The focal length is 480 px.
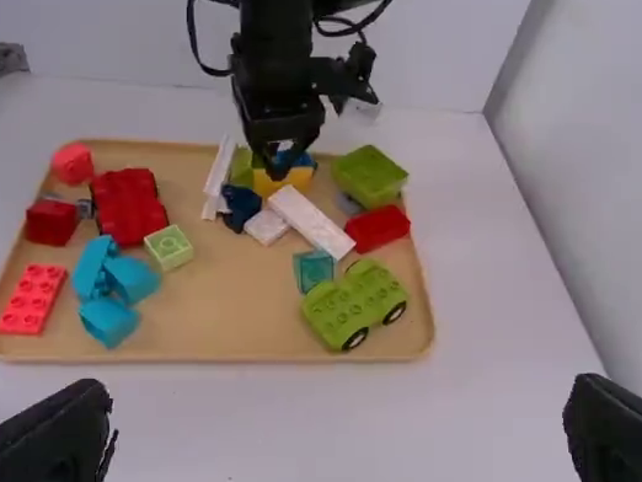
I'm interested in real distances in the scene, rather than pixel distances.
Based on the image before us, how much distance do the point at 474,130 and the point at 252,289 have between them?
0.423 metres

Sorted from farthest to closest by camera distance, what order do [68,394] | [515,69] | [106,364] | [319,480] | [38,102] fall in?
[515,69] > [38,102] > [106,364] > [319,480] > [68,394]

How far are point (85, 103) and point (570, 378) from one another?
626 mm

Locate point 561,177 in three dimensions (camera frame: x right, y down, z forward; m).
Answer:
(0.289, -0.076, 0.567)

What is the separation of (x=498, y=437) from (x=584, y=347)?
146 millimetres

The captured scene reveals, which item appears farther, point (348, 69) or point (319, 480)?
point (348, 69)

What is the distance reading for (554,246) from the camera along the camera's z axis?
1.890ft

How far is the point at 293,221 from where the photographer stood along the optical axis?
489 mm

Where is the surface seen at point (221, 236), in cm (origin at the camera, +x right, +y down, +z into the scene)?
(-9.9, -0.5, 49.1)

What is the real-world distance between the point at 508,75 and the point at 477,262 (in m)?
0.332

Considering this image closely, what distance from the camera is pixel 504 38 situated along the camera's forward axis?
63.1 cm

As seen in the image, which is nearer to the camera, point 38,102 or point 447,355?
point 447,355

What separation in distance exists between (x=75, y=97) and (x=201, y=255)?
0.305 meters

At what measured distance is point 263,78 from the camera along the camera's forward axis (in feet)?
1.271

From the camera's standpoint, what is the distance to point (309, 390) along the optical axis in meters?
0.402

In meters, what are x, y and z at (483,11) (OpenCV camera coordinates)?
(0.209, -0.295, 0.601)

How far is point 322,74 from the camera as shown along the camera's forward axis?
0.440 metres

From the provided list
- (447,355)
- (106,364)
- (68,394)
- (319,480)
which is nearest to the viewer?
(68,394)

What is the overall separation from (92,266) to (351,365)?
0.767ft

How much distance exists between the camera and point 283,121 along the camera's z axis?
39.9 centimetres

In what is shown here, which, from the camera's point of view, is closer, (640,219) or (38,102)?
(640,219)

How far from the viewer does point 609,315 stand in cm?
48.3

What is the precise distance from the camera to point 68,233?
457 mm
